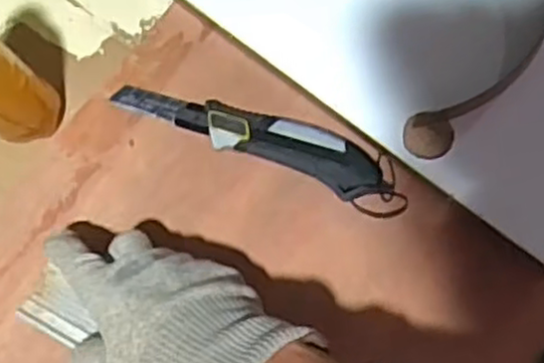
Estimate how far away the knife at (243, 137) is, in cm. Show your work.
Opposite edges: (125, 85), (403, 197)
Physical span across the view ≈ 21.6 cm
Span in pixels = √((403 - 125)² + (197 - 85)²) = 300 px
Focal length ≈ 730 px
Depth = focal length · physical span / span in pixels = 730 · 21.6 / 300 = 52.6 cm
